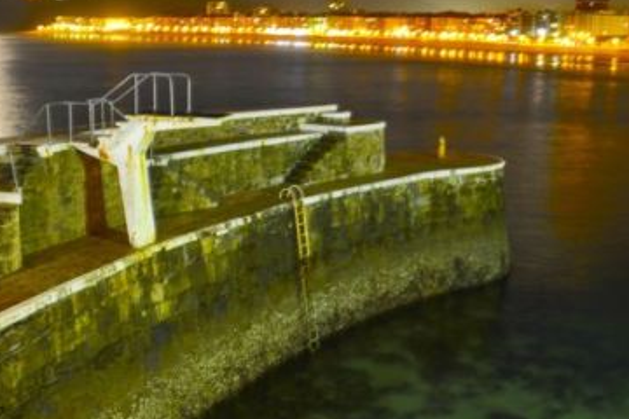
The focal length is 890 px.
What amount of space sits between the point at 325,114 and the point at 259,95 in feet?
191

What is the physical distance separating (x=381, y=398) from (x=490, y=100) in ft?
197

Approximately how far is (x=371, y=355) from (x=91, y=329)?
20.6 ft

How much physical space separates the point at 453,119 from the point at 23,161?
4744cm

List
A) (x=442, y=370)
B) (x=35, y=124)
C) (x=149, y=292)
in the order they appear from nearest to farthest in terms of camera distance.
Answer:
(x=149, y=292), (x=442, y=370), (x=35, y=124)

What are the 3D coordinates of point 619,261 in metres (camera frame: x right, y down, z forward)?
(8.13, 1.38, 23.05)

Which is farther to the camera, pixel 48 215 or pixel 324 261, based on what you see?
pixel 324 261

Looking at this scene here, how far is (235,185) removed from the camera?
680 inches

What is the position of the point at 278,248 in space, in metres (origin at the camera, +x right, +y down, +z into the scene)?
(-0.62, 0.69, 15.78)

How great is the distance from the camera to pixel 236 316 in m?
14.7

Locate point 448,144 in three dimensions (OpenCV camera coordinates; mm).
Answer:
(7024, -3446, 46214)

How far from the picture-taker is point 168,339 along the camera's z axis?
13.1 meters

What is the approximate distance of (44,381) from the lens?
1060cm

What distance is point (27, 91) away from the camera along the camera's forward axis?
77630mm

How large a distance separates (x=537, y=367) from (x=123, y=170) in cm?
816

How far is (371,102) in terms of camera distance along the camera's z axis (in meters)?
70.4

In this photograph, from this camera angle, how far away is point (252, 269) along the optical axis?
15074 millimetres

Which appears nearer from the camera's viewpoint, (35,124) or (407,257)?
(407,257)

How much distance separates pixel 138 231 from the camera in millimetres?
13027

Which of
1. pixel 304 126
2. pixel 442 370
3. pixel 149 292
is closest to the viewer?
pixel 149 292

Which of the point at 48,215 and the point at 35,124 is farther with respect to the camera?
the point at 35,124

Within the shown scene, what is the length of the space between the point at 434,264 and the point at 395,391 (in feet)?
15.5

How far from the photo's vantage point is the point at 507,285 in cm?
2047
